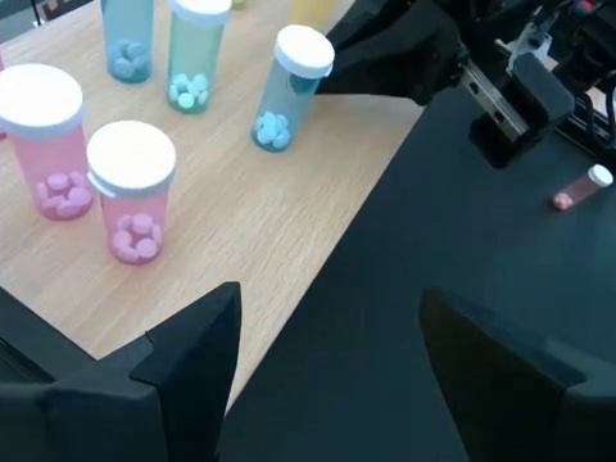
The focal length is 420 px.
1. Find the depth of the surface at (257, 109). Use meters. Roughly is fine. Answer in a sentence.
The camera is separated from the surface at (257, 109) by 0.23 m.
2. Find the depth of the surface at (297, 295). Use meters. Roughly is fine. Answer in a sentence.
The camera is separated from the surface at (297, 295) by 0.18 m.
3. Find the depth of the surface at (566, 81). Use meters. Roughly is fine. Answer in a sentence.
The camera is separated from the surface at (566, 81) by 0.60 m.
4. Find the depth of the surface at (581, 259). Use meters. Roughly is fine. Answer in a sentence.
The camera is separated from the surface at (581, 259) by 0.50 m.
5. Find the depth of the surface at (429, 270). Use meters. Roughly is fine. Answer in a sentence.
The camera is separated from the surface at (429, 270) by 0.41 m.
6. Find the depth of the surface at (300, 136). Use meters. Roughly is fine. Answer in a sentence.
The camera is separated from the surface at (300, 136) by 0.23 m.
